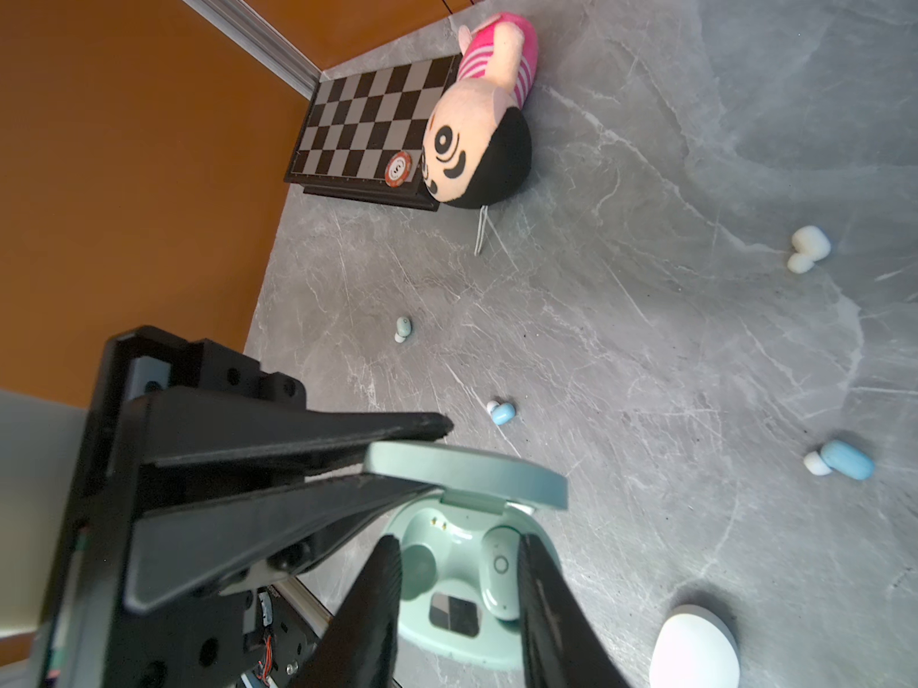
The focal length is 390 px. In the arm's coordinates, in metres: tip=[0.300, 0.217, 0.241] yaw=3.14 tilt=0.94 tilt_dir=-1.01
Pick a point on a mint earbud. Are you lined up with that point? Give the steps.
Mint earbud: pixel (501, 566)
Spot straight below the gripper: (499, 536)
Error right in the picture ≈ 0.000 m
Error up in the picture ≈ -0.007 m
Picture right, in the arm's axes = (cos(yaw), sin(yaw)) = (cos(3.14), sin(3.14)) = (-1.000, 0.002)
Picture up, in the arm's axes = (-sin(yaw), cos(yaw)) = (-0.002, -1.000)
Move = error right × picture right + error up × picture up = 0.000 × (-1.000, 0.002) + (-0.007) × (-0.002, -1.000) = (0.000, 0.007) m
New position = tip + move = (0.300, 0.217) + (0.000, 0.007) = (0.300, 0.224) m
Distance to move = √(0.000² + 0.007²) = 0.007 m
Lined up (within 0.02 m)? 0.007 < 0.02, so yes
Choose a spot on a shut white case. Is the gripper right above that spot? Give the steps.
Shut white case: pixel (695, 647)
Spot straight below the gripper: (499, 536)
Error right in the picture ≈ 0.019 m
Error up in the picture ≈ -0.080 m
Picture right, in the arm's axes = (cos(yaw), sin(yaw)) = (cos(3.14), sin(3.14)) = (-1.000, 0.002)
Picture up, in the arm's axes = (-sin(yaw), cos(yaw)) = (-0.002, -1.000)
Move = error right × picture right + error up × picture up = 0.019 × (-1.000, 0.002) + (-0.080) × (-0.002, -1.000) = (-0.019, 0.080) m
New position = tip + move = (0.300, 0.217) + (-0.019, 0.080) = (0.281, 0.297) m
Distance to move = √((-0.019)² + 0.080²) = 0.082 m
Lined up (within 0.02 m)? 0.082 ≥ 0.02, so no
